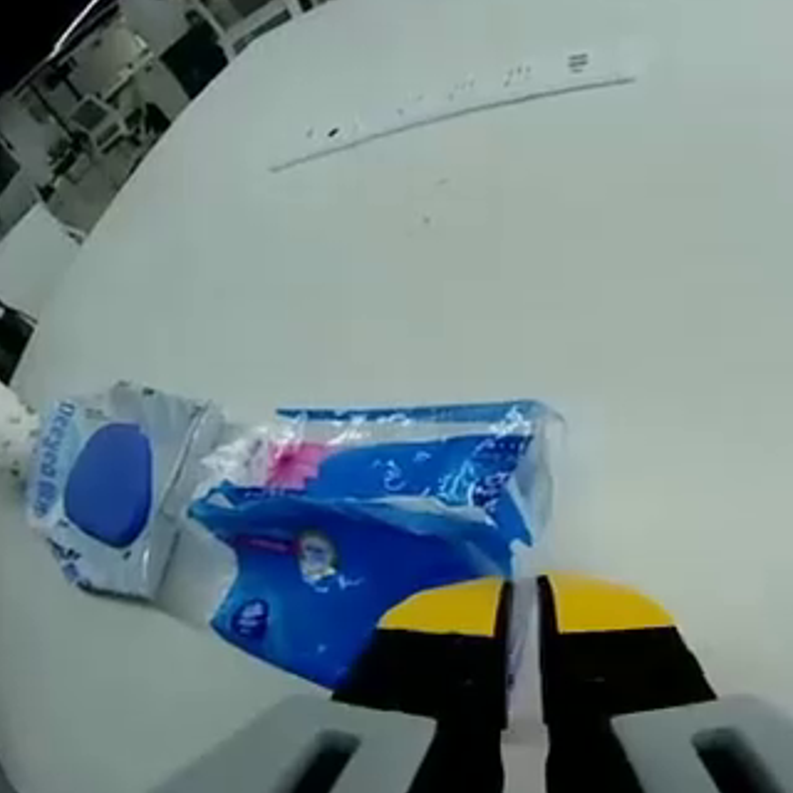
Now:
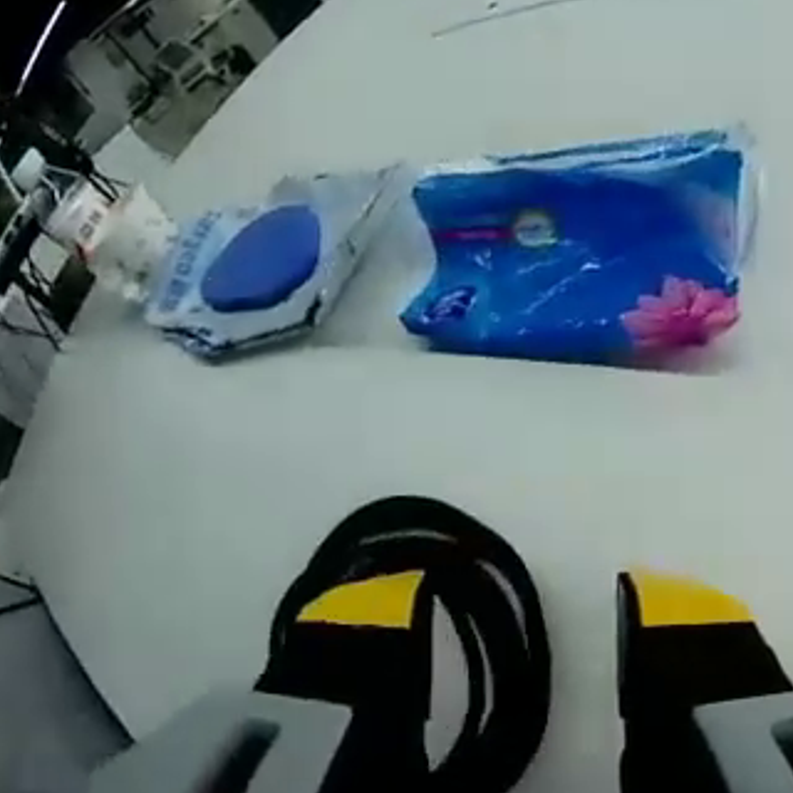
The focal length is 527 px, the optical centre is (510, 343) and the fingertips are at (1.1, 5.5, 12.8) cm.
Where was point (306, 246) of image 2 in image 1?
[140, 483]
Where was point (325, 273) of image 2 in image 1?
[155, 530]
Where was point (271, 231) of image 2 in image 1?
[111, 452]
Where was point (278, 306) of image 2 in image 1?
[125, 551]
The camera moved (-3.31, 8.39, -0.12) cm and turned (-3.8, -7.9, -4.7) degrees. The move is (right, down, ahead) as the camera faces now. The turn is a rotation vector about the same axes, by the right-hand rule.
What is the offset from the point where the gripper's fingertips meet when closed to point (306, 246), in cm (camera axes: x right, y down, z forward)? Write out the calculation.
In image 1: (140, 483)
Lens distortion: too large to triangulate
Depth by eye ≈ 27.5 cm
Right of the camera ≈ -11.4 cm
Down from the camera ≈ -5.4 cm
Offset = (right, down, depth) − fingertips = (-11.4, -5.4, 27.5) − (1.1, 5.5, 12.8) = (-12.5, -10.9, 14.7) cm
Between the fingers? no
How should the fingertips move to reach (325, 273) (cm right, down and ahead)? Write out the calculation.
In image 1: (155, 530)
Lens distortion: too large to triangulate
Depth by eye ≈ 25.2 cm
Right of the camera ≈ -9.3 cm
Down from the camera ≈ -3.5 cm
Offset = (right, down, depth) − fingertips = (-9.3, -3.5, 25.2) − (1.1, 5.5, 12.8) = (-10.4, -9.0, 12.4) cm
Between the fingers? no
